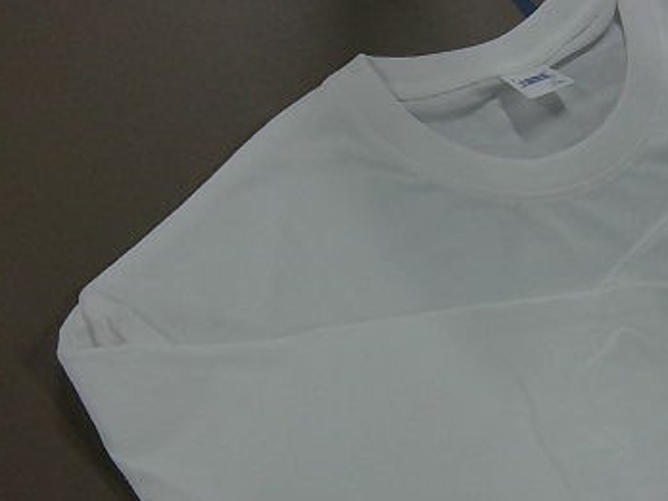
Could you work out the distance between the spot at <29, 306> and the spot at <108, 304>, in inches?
About 1.3 inches
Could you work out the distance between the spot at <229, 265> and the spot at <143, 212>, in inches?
About 1.9 inches
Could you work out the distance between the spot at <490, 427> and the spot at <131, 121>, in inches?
About 8.6 inches
